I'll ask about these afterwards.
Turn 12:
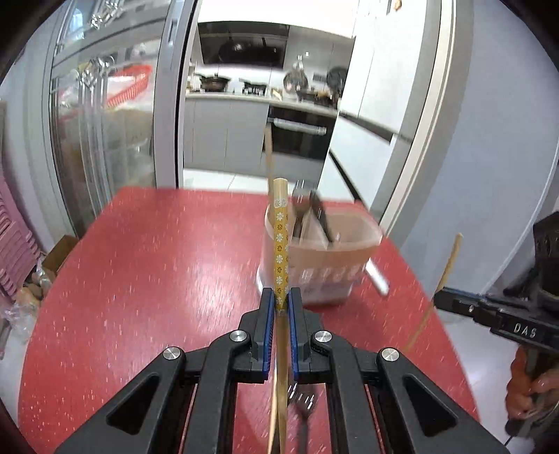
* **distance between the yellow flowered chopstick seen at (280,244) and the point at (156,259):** 13 in.
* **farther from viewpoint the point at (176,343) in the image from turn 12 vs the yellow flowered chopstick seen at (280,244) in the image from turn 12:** The point at (176,343) in the image from turn 12.
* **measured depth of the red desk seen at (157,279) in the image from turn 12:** 12 in.
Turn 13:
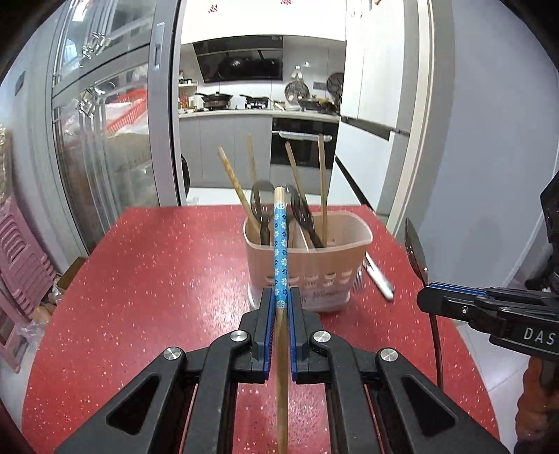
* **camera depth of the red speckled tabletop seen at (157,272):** 14 in.
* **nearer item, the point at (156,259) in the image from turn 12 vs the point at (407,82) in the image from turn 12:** The point at (156,259) in the image from turn 12.
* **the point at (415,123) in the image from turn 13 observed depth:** 15 in.
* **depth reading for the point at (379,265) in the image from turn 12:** 17 in.
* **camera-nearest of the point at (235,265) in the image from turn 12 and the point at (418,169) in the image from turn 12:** The point at (235,265) in the image from turn 12.
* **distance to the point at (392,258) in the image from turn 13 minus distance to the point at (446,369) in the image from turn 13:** 9 in.
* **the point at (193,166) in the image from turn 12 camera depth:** 78 in.
